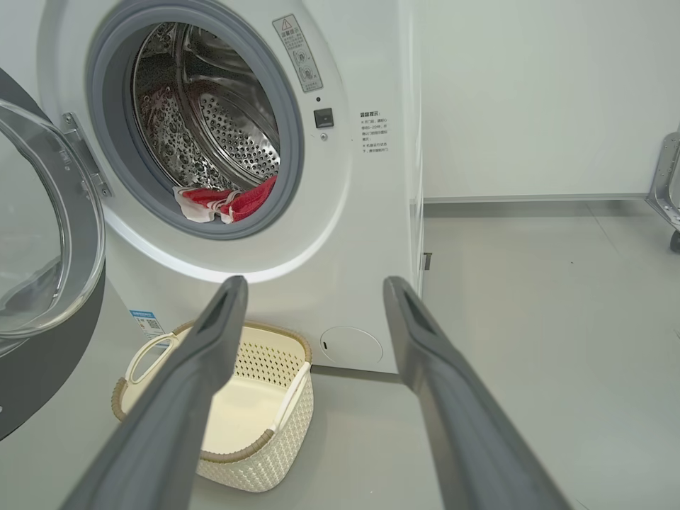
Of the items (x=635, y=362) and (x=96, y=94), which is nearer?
(x=96, y=94)

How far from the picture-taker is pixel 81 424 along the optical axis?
23.49 inches

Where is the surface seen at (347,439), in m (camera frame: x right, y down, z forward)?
(0.012, 0.293, 0.533)

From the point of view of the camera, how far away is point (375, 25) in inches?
14.30

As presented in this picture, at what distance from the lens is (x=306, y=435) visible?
0.55 m

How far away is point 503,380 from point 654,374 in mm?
229

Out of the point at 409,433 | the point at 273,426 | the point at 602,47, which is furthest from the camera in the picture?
the point at 602,47

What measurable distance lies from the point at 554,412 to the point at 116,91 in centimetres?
81.1

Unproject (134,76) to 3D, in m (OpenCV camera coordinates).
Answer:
(-0.315, -0.274, 0.514)

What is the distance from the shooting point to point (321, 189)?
470 millimetres

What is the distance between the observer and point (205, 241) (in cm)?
55.2

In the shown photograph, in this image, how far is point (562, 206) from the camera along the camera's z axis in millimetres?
1095

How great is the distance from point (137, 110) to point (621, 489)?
2.859 ft

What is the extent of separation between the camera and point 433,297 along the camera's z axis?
80.9 cm

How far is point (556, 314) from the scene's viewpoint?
2.362 feet

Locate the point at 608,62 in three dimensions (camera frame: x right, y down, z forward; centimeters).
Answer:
(57.8, -41.5, 81.8)

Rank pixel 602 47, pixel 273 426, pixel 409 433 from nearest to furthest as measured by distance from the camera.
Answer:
pixel 273 426
pixel 409 433
pixel 602 47

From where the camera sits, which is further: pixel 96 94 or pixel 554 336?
pixel 554 336

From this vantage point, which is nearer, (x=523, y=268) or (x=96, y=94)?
(x=96, y=94)

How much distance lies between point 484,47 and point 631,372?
72.8 centimetres

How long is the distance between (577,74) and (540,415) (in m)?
0.75

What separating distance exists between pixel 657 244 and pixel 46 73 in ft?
4.10

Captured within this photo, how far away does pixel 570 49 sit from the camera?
0.82 metres
